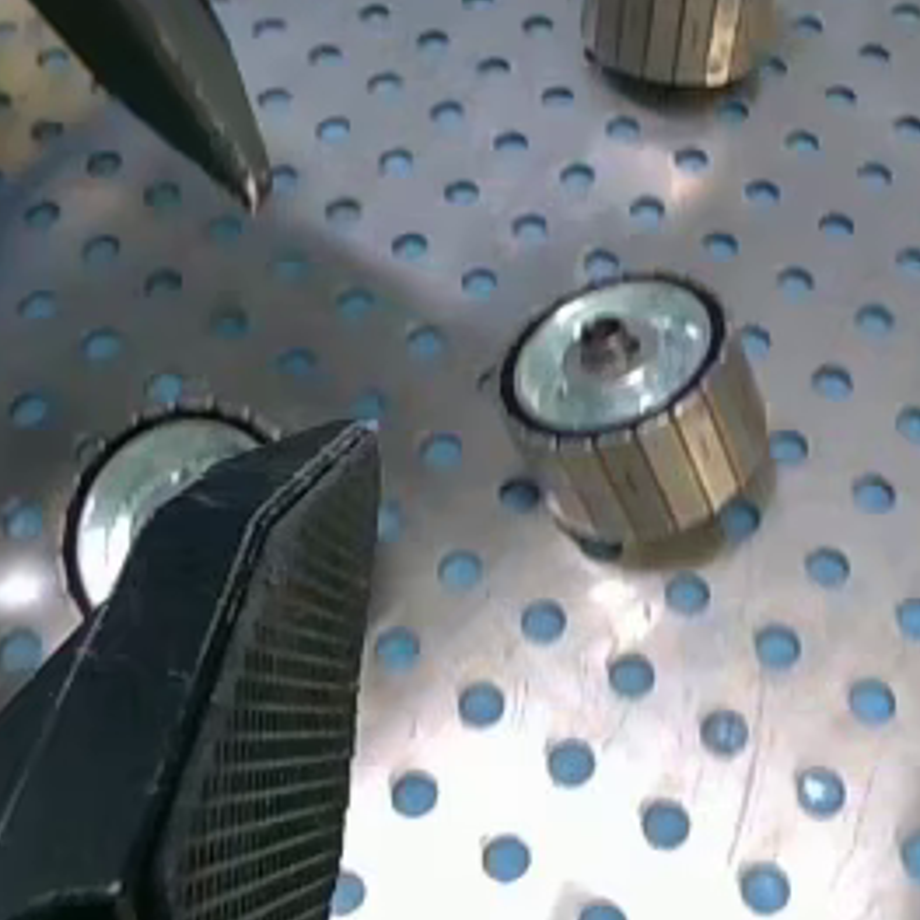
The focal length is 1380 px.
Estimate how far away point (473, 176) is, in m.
0.250
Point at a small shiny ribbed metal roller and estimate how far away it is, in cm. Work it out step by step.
Location: (627, 390)
Edge pixels: (577, 292), (694, 527)
Apparent size = √((694 − 577)² + (527 − 292)²) = 263 px
True size ≈ 3.9 cm
Distance from the camera = focal length × true size / apparent size = 1380 × 3.9 / 263 = 20.5 cm
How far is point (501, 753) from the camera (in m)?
0.185
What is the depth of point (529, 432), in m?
0.191
